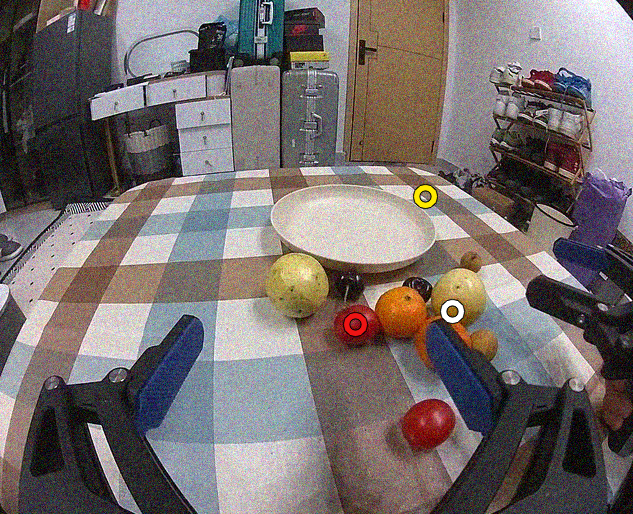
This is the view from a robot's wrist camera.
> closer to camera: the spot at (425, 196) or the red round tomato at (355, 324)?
red round tomato at (355, 324)
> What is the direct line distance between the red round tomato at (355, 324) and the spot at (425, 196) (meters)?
0.35
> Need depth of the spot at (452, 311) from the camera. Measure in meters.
0.18
